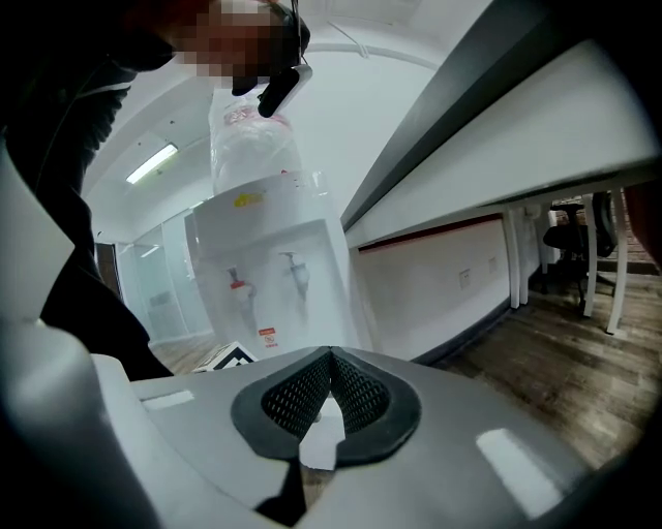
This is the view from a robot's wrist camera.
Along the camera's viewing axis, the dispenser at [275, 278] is ten inches out.
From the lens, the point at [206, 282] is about ten inches away.
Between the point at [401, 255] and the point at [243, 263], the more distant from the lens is the point at [401, 255].
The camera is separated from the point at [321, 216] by ten inches.
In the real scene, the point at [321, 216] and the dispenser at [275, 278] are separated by five inches, point to point.
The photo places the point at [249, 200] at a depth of nine inches.
